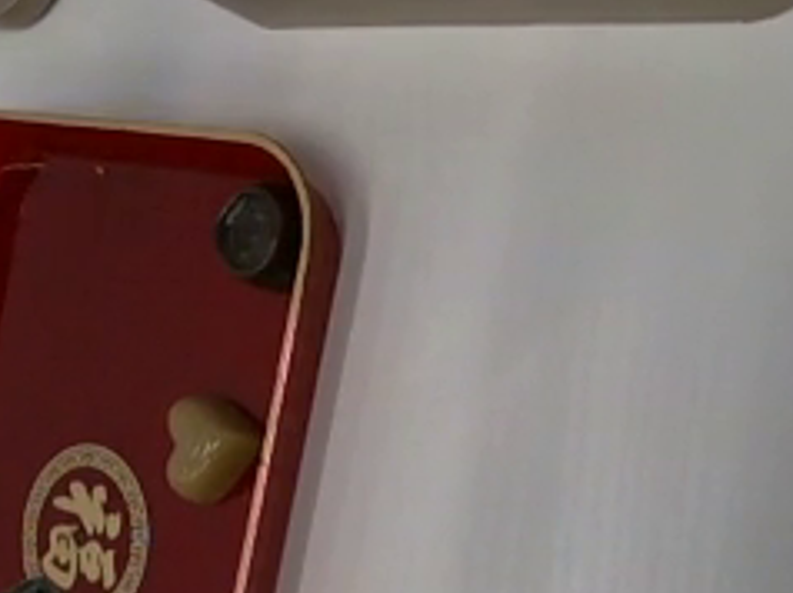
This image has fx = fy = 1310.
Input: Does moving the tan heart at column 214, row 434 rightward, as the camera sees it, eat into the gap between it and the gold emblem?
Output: no
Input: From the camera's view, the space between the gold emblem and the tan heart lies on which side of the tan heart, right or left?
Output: left
